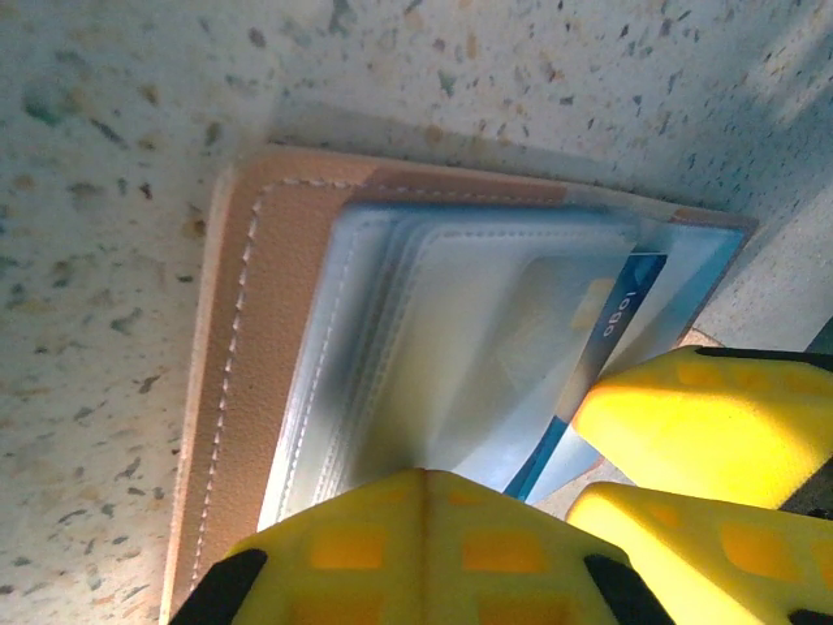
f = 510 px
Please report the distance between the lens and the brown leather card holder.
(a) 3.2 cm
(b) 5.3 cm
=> (b)
